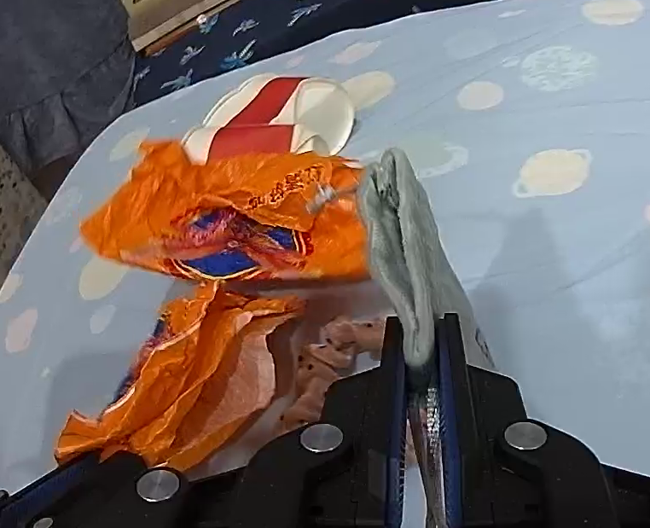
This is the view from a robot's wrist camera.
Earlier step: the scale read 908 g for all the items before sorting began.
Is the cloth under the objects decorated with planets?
Yes, the light blue cloth has a pattern of planets on it.
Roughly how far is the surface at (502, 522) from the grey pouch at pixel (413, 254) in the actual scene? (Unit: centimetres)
Just about 7.1 cm.
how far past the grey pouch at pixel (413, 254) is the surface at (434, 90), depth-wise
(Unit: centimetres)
Estimated 20.8 cm.
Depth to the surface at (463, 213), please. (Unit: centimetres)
I'd say 25.5 cm.
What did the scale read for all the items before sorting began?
The scale read 908 g.
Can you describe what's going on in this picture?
A black gripper is holding a greyish, soft-looking item above a light blue cloth printed with planets. Crumpled orange plastic packaging lies beside it, with red and white paper cups behind. A dark blue patterned fabric is visible at the top of the view.
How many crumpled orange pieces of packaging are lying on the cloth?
Two pieces
